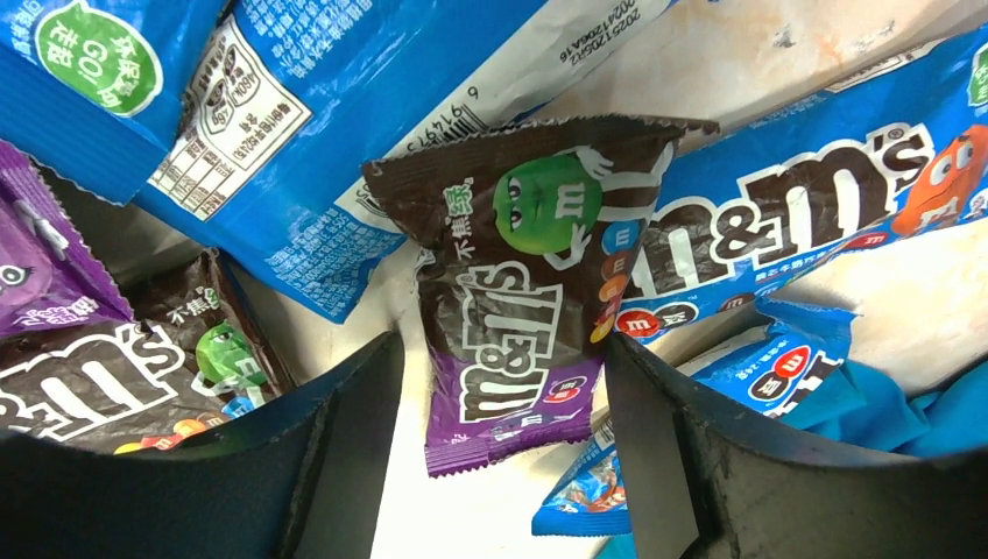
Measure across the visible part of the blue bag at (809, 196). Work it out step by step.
True size ~ 4.1 cm
Endpoints: (778, 112), (832, 256)
Apparent size = sqrt((832 - 778)**2 + (256 - 112)**2) = 154 px
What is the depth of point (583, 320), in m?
0.12
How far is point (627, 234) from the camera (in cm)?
10.7
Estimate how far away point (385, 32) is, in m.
0.08
